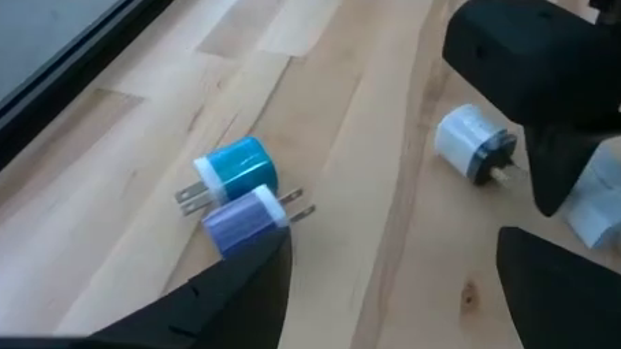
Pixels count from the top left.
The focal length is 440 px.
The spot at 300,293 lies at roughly 21.5 centimeters from the camera.
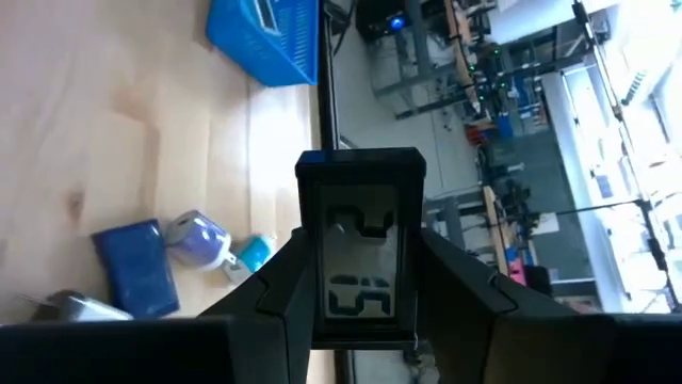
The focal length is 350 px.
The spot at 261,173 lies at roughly 35.1 centimeters from the camera.
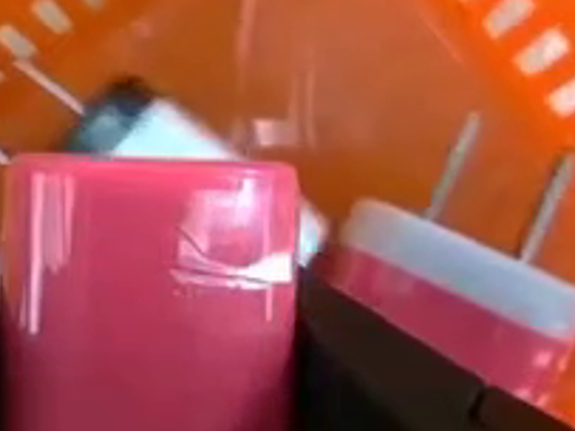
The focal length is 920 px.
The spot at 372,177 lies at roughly 14.6 centimeters from the camera.
